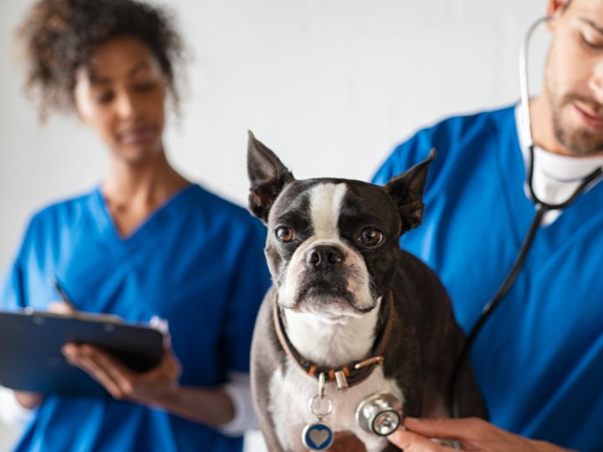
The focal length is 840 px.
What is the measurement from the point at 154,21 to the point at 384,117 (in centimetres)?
57

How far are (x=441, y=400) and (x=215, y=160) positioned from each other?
1.37 m

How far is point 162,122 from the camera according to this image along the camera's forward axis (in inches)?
64.0

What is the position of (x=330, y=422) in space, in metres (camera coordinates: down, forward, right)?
(0.18, 0.78, 0.03)

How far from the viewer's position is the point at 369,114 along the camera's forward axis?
1966mm

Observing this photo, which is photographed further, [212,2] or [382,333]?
[212,2]

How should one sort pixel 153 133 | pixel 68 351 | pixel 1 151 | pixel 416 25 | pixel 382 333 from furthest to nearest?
1. pixel 1 151
2. pixel 416 25
3. pixel 153 133
4. pixel 68 351
5. pixel 382 333

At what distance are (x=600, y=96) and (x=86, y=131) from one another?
5.62 feet

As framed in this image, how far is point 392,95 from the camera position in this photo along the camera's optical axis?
194 centimetres

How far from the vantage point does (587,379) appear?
1.13 meters

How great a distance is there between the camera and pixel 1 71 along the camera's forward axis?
260cm

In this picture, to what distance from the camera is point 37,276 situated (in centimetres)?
165

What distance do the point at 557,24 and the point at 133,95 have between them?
797mm

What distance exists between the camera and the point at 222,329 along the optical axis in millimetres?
1558

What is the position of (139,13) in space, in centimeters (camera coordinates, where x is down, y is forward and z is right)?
(-43, 169, -33)

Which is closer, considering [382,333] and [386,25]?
[382,333]

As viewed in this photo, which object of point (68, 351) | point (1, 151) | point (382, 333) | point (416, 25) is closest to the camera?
point (382, 333)

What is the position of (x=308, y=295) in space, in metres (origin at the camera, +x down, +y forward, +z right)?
(0.06, 0.70, 0.01)

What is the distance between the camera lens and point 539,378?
45.0 inches

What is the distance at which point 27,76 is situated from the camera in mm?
1818

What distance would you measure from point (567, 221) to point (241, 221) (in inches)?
24.9

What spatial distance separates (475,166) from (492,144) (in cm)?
4

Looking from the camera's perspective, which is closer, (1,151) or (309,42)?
(309,42)
